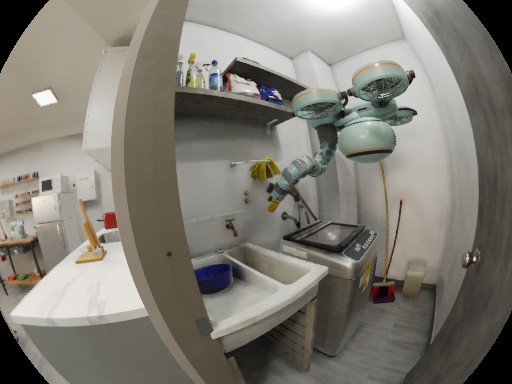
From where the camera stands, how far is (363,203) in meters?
1.474

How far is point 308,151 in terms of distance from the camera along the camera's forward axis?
4.589 ft

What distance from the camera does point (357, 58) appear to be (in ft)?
3.843

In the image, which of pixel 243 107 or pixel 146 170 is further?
pixel 243 107

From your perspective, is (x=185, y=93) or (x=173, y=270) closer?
(x=173, y=270)

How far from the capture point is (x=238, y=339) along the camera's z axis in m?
0.350

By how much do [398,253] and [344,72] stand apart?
1.947 m

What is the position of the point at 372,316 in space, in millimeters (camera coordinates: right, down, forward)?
(975, 1042, 912)

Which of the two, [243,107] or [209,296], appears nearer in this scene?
[209,296]

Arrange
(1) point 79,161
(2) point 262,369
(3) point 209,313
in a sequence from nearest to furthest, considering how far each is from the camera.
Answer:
(3) point 209,313
(2) point 262,369
(1) point 79,161

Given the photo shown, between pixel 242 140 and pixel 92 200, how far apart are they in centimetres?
271.0

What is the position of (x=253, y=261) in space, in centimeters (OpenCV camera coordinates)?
(-1.3, 37.2, 85.9)

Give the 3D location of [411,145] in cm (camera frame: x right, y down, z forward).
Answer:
(135.5, -40.5, 100.2)

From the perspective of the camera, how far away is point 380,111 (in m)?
0.619

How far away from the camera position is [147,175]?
255 mm

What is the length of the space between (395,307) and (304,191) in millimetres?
1391

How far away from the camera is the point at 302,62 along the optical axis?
4.234 ft

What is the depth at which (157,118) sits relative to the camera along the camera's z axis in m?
0.263

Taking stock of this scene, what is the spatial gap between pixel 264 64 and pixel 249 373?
7.550 ft

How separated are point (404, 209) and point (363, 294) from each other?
3.094 feet

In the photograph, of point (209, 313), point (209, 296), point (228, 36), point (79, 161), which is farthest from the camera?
point (79, 161)

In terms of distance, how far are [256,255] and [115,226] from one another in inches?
66.59

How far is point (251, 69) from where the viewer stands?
0.819m
